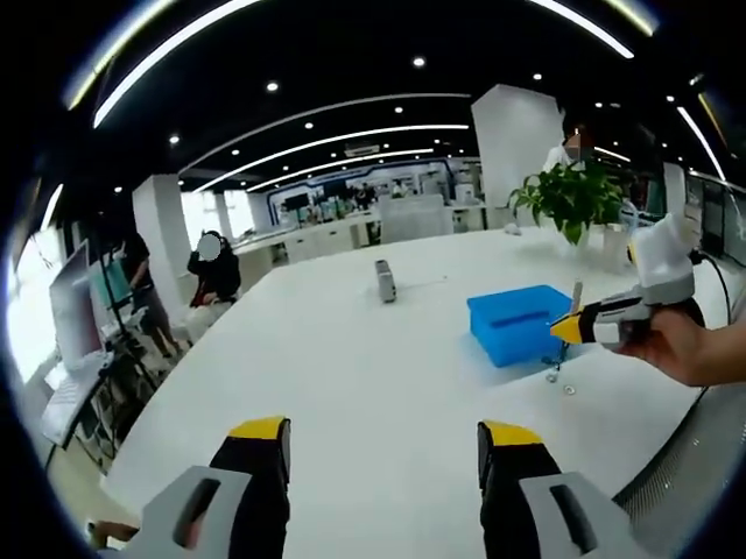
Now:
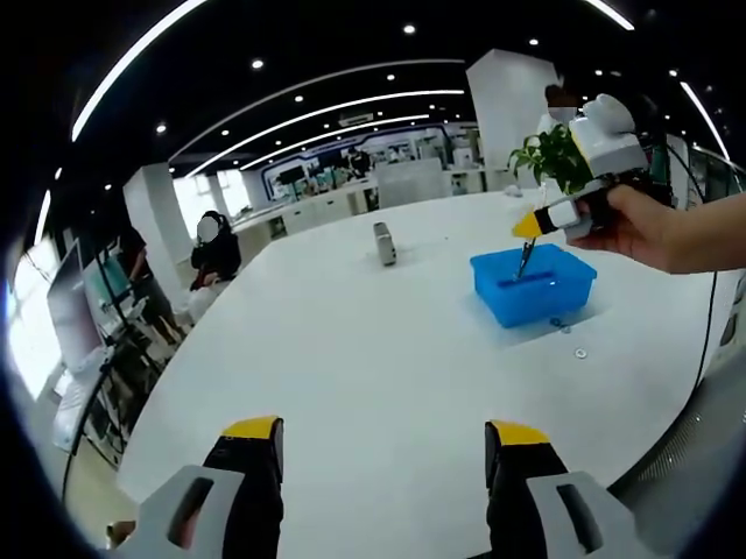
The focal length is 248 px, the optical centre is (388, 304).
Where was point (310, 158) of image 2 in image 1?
[315, 186]
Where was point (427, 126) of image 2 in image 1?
[431, 160]
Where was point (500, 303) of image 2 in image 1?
[494, 343]
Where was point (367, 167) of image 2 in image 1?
[370, 199]
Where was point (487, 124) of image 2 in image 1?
[489, 159]
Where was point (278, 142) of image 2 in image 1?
[285, 167]
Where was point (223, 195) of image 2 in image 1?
[228, 214]
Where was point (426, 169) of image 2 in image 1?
[428, 204]
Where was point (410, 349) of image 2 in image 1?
[407, 385]
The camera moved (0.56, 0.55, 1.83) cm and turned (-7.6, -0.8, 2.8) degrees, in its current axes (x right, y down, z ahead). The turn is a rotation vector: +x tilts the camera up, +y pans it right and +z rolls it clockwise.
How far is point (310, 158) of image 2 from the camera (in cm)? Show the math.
Match in image 1: (315, 186)
Lens distortion: too large to triangulate
Estimated depth ≈ 440.4 cm
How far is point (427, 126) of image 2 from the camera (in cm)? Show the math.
Match in image 1: (431, 160)
Lens distortion: too large to triangulate
Estimated depth ≈ 406.8 cm
